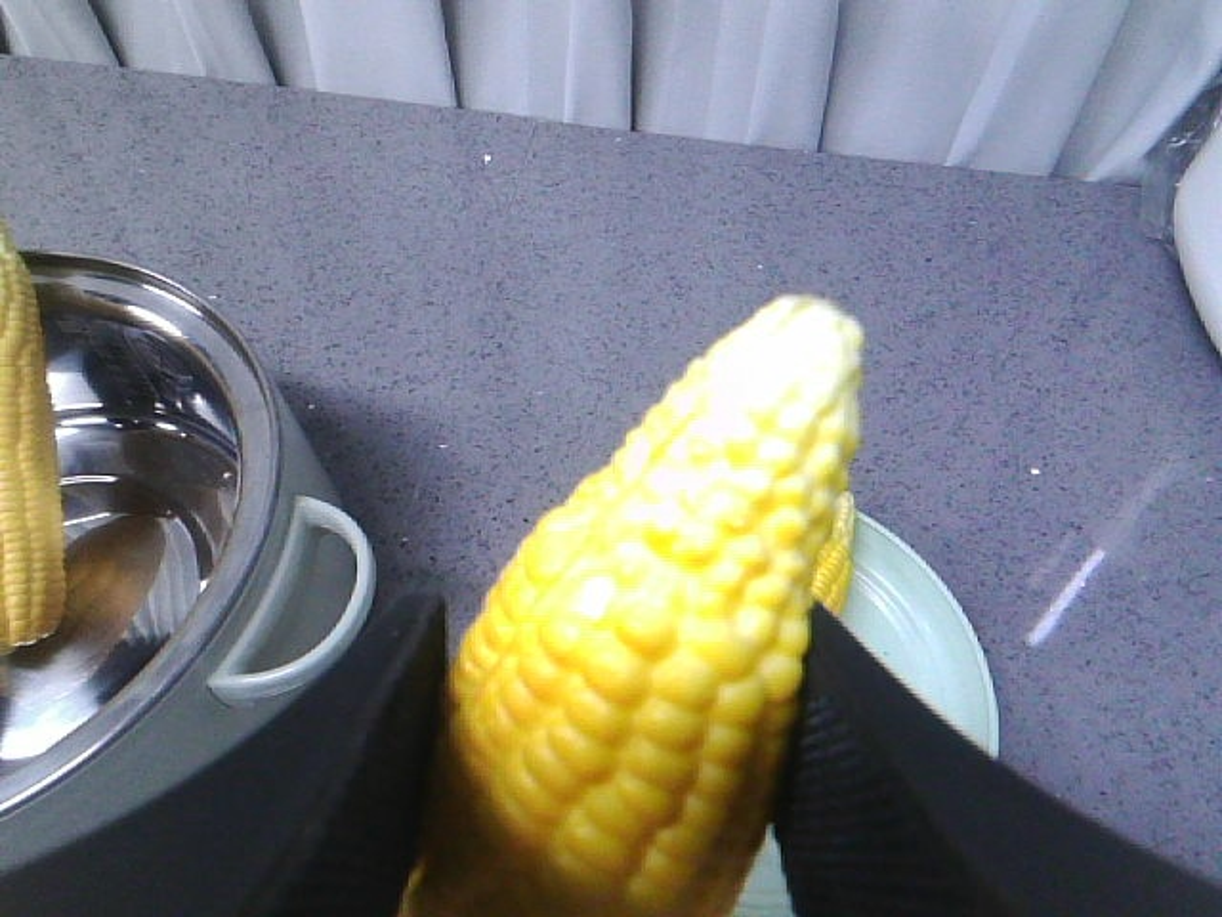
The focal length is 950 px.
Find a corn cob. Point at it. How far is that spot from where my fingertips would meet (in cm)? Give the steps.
Where the fingertips would meet: pixel (609, 666), depth: about 12.0 cm
Corn cob: pixel (726, 440), depth: about 10.2 cm
Ahead = object depth - fingertip depth = 10.2 - 12.0 = -1.8 cm
Right of the fingertips: about 1.3 cm
Down from the fingertips: about -2.9 cm
Straight-line distance = sqrt(ahead^2 + right^2 + down^2) = sqrt((-1.8)^2 + 1.3^2 + (-2.9)^2) = 3.7 cm
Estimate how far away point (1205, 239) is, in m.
0.527
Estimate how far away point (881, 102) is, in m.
0.617
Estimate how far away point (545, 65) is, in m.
0.636
